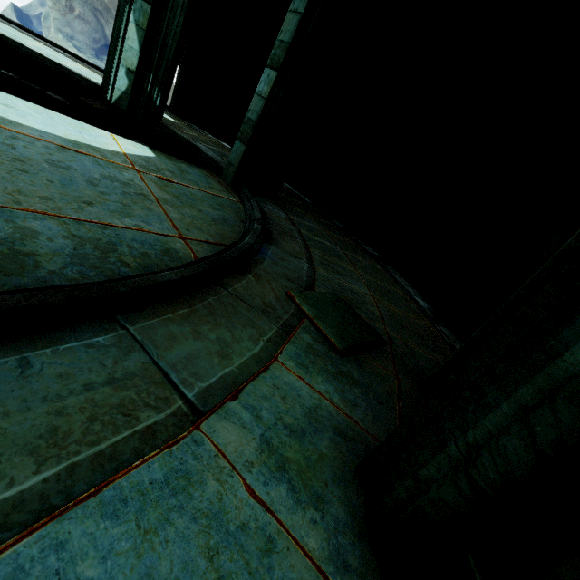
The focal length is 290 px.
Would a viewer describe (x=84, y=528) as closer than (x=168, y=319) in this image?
Yes

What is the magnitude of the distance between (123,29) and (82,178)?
17.3 ft

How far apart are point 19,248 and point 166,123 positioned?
6.90 meters

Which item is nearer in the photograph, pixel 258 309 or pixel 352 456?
pixel 352 456

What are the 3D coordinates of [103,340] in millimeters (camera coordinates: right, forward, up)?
(-866, 1349, -234)

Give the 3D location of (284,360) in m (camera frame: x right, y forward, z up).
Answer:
(-0.04, 1.89, -0.46)

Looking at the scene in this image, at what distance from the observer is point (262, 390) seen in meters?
1.59

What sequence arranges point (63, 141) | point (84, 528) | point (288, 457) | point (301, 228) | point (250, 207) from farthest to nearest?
point (301, 228) > point (250, 207) > point (63, 141) > point (288, 457) > point (84, 528)

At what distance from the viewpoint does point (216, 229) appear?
3.31 m

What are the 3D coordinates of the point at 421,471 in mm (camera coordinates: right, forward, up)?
(507, 1114, -698)

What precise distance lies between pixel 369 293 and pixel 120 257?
3.06m

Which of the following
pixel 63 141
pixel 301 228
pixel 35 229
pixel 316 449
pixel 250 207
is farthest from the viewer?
pixel 301 228

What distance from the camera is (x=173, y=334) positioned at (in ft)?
5.22

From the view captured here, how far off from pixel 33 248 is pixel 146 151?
347cm

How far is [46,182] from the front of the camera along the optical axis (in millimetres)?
2342

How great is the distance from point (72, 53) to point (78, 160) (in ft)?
29.8

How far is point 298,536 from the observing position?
1.08 metres

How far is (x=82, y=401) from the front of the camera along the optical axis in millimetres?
1094

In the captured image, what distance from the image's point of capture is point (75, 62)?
26.3 ft

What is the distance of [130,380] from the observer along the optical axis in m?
1.26

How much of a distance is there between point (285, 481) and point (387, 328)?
2.36 m

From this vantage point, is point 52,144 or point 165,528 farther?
point 52,144

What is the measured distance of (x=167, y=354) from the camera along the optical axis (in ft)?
4.80
